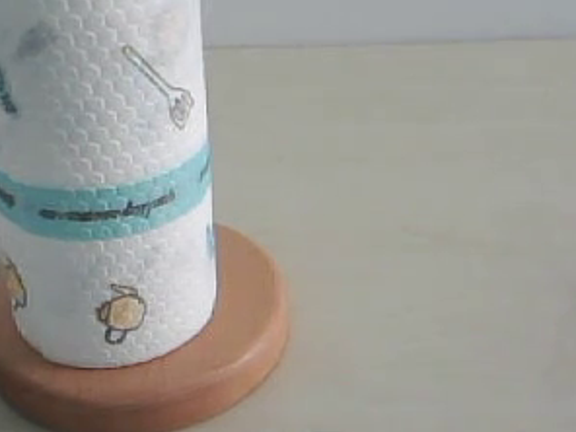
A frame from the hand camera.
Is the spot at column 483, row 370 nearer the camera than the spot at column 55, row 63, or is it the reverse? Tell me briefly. Closer: the spot at column 55, row 63
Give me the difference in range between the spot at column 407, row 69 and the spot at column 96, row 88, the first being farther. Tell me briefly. Just about 34.4 cm.
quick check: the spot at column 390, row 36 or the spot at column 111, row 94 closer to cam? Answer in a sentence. The nearer one is the spot at column 111, row 94.
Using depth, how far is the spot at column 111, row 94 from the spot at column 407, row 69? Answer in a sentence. It's about 37.2 cm.
